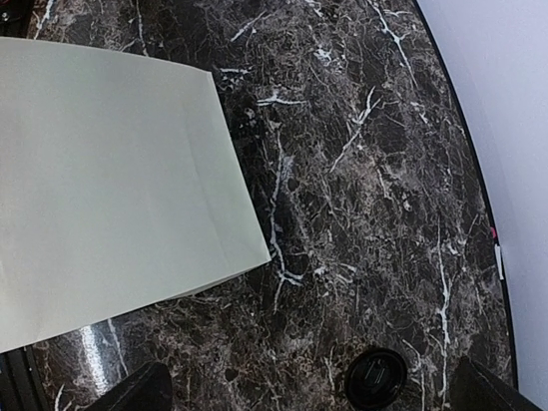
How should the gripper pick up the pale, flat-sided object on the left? Gently, by an edge, without creasing it
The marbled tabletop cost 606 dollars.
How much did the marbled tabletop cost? 606 dollars
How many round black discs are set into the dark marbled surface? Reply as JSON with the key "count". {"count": 1}
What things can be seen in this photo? A pale, flat-sided object, a dark marbled surface with white veins, a round black disc, and dark gripper parts at the bottom edge.
alignment move for the spot seen at <110, 182>? Left by 14.5 centimeters, up by 1.3 centimeters
